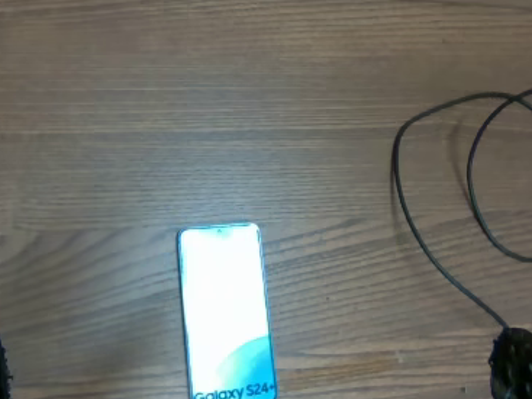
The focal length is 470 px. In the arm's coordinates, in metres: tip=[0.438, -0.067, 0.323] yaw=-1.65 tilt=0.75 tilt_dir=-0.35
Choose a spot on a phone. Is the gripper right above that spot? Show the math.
Phone: pixel (225, 305)
Spot straight below the gripper: (139, 322)
Error right in the picture ≈ 0.074 m
Error up in the picture ≈ 0.016 m
Picture right, in the arm's axes = (cos(yaw), sin(yaw)) = (cos(-1.65), sin(-1.65)) = (-0.079, -0.997)
Picture up, in the arm's axes = (-sin(yaw), cos(yaw)) = (0.997, -0.079)
Move = error right * picture right + error up * picture up = 0.074 * (-0.079, -0.997) + 0.016 * (0.997, -0.079) = (0.010, -0.075) m
New position = tip + move = (0.438, -0.067) + (0.010, -0.075) = (0.448, -0.142) m
Distance to move = sqrt(0.010^2 + (-0.075)^2) = 0.076 m
Lined up (within 0.02 m)? 0.076 >= 0.02, so no
